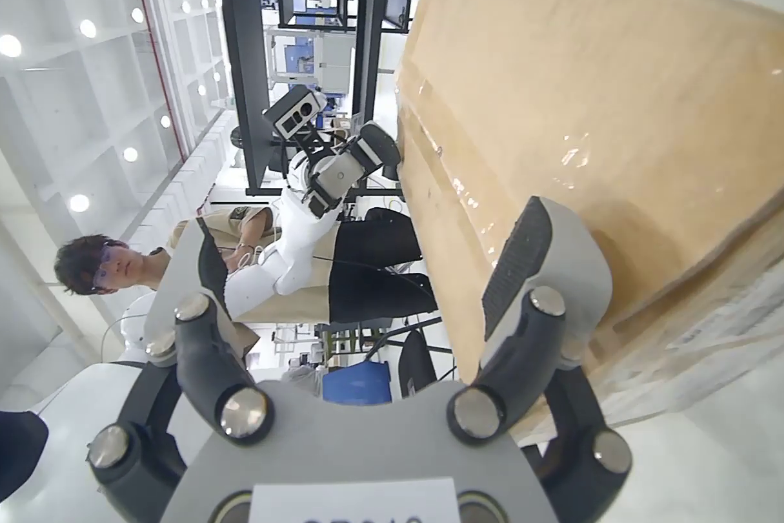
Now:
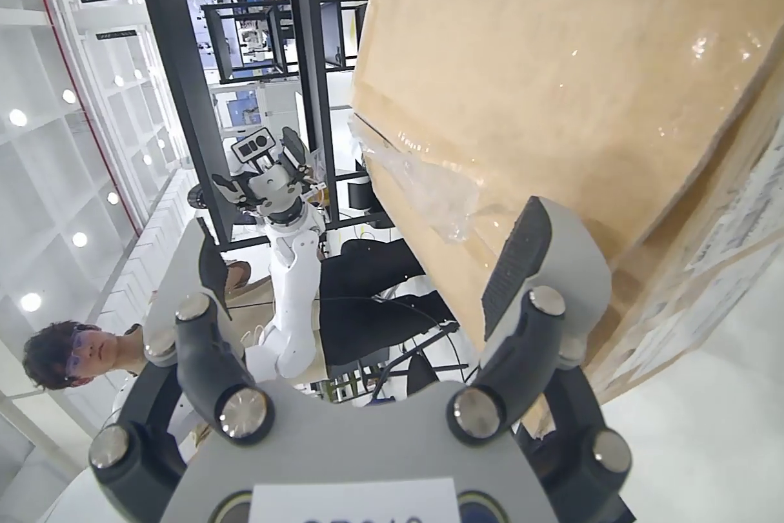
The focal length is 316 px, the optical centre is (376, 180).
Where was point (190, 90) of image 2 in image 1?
[243, 32]
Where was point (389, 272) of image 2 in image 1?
[407, 247]
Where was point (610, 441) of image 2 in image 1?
on the gripper
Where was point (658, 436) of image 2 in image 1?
hidden
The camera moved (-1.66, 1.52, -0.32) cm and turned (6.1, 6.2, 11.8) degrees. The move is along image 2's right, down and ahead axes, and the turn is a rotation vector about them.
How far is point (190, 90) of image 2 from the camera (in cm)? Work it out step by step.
Match in image 1: (243, 32)
Lens distortion: small
With the camera's turn undone = (243, 32) rotated by (-6.1, -6.2, -11.8) degrees = (182, 98)
Disparity in x = 182 − 190 = -8 px, too small to triangulate
Depth by eye ≈ 72.4 cm
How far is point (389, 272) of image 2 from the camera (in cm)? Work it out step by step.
Match in image 1: (407, 247)
Lens distortion: small
With the camera's turn undone = (407, 247) rotated by (-6.1, -6.2, -11.8) degrees = (390, 278)
Disparity in y = 278 − 272 = 6 px, too small to triangulate
Depth by eye ≈ 111.0 cm
